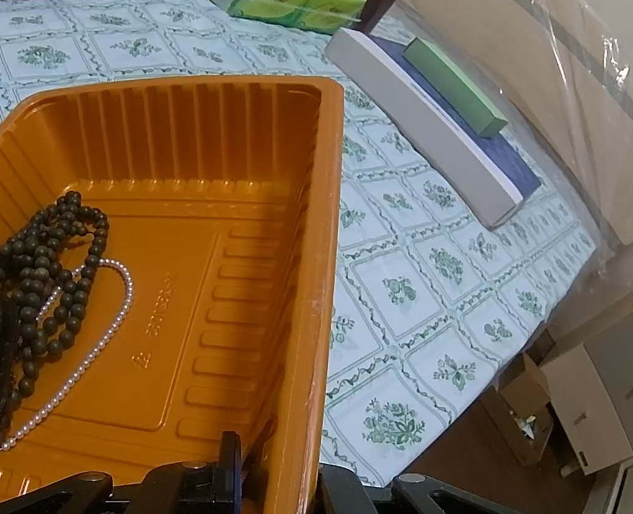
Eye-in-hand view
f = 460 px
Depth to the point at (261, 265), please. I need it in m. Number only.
0.232
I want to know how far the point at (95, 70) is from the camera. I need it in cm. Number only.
37.8
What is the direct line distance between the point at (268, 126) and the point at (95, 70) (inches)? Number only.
9.1
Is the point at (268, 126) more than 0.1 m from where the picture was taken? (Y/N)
Y
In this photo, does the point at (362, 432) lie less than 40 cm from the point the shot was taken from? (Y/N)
Y
